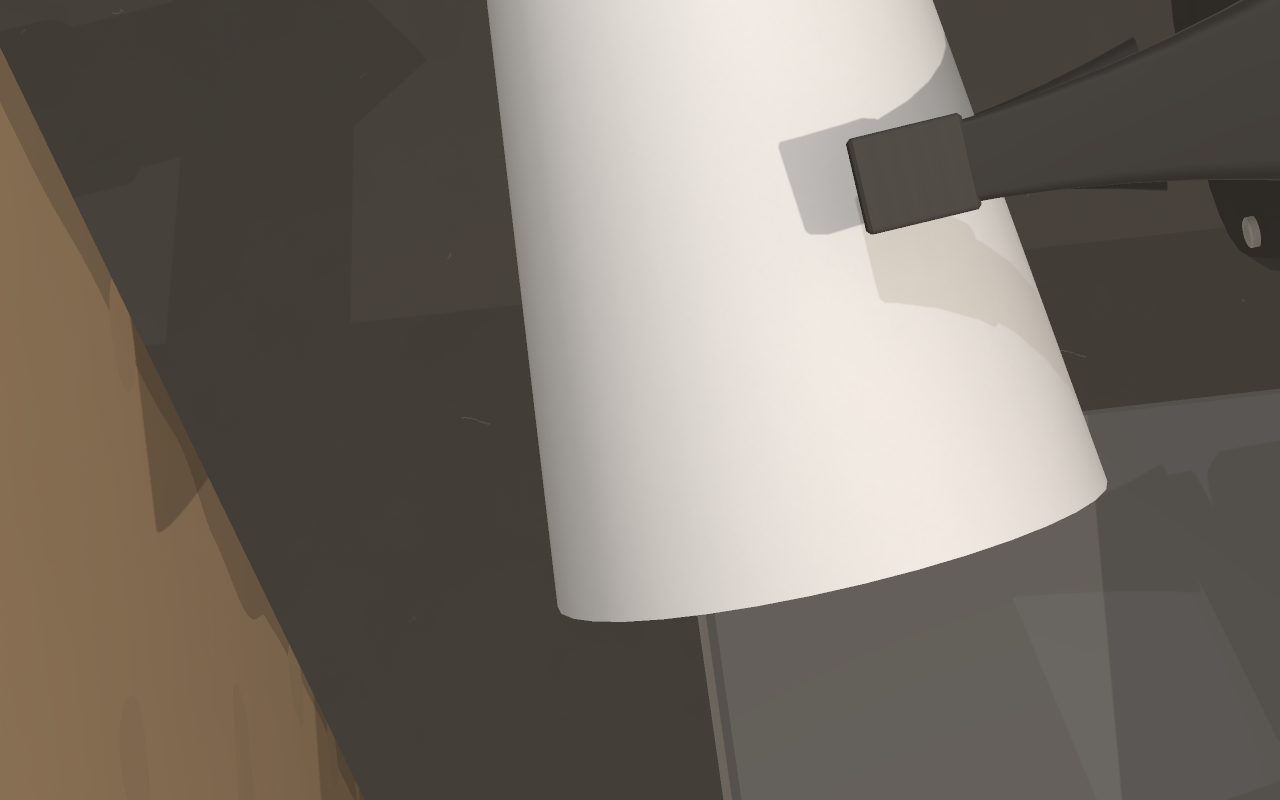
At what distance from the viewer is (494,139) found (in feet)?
4.472

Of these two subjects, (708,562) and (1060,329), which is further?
(1060,329)

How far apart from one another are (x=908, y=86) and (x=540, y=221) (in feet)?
0.182

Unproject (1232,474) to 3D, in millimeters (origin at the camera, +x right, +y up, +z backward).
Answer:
(144, -18, -539)

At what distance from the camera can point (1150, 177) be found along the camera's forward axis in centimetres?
28.4

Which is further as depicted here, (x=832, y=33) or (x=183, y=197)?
(x=183, y=197)

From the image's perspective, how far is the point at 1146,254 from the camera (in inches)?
52.69

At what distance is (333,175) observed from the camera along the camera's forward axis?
1352mm

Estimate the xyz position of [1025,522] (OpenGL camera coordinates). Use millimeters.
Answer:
(53, -17, -305)

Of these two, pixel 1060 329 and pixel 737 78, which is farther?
pixel 1060 329

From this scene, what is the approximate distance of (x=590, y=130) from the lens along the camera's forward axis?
1.009ft

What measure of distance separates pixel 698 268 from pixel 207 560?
0.837ft

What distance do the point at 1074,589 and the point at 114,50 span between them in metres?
0.995

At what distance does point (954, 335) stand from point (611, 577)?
5.9 cm

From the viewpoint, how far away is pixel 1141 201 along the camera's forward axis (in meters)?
1.352

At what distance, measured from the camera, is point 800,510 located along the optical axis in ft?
0.978

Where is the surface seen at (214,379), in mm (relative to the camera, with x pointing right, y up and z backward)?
(-250, 12, -1300)

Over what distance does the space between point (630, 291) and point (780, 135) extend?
0.097 ft

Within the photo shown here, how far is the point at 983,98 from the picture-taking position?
1378 mm

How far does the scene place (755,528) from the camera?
0.982 ft

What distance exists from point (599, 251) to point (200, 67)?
3.676 ft
